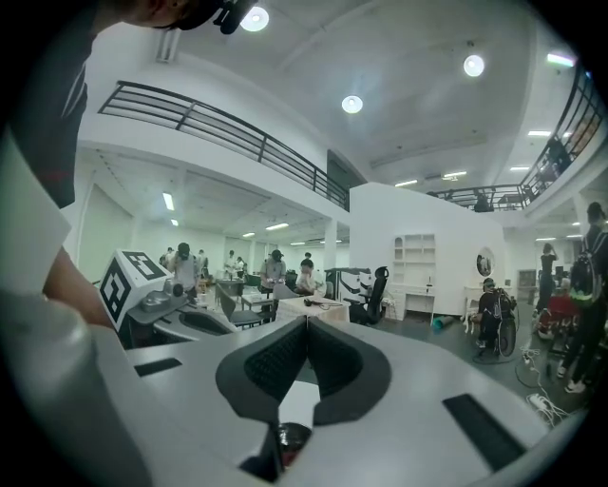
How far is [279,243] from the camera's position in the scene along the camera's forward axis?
803.5 centimetres

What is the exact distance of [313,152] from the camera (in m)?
4.25

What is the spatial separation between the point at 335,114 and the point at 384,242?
15.472 feet

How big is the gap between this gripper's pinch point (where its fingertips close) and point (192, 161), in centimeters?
306.9

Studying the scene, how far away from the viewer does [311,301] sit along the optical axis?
72.31 inches

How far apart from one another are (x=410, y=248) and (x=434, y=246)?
643 millimetres

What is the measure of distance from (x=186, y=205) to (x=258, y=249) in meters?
4.34

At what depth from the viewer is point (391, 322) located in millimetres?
2919

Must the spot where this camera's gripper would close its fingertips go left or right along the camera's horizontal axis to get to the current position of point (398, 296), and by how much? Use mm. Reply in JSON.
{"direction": "right", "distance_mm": 2377}

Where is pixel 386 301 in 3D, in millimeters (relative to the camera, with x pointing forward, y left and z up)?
(2793, -1799, -1253)

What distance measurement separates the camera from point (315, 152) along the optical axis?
4327 millimetres

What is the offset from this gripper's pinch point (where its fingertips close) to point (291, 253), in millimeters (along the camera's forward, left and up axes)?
(8225, 786, -488)

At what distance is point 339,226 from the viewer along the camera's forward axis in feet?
16.22

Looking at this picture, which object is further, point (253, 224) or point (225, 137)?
point (253, 224)

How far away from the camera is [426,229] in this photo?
3.22 m

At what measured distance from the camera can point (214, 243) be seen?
637.0 cm

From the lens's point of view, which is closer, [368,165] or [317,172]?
[317,172]

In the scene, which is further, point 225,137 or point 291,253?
point 291,253

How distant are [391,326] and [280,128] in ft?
19.16

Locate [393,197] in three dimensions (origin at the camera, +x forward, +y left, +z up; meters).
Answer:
(3.939, -2.785, 1.468)

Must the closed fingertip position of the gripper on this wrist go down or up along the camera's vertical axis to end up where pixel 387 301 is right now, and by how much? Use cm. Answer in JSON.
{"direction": "down", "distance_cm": 121.4}

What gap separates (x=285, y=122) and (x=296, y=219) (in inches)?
126.58

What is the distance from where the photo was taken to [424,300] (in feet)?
9.88

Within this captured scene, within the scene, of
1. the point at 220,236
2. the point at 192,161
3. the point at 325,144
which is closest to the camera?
the point at 192,161

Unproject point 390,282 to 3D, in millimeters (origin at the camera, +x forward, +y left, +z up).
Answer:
(3588, -2413, -1056)

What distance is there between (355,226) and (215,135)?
181.70 inches

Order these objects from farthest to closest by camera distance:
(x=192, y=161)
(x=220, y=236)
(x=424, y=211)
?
1. (x=220, y=236)
2. (x=424, y=211)
3. (x=192, y=161)
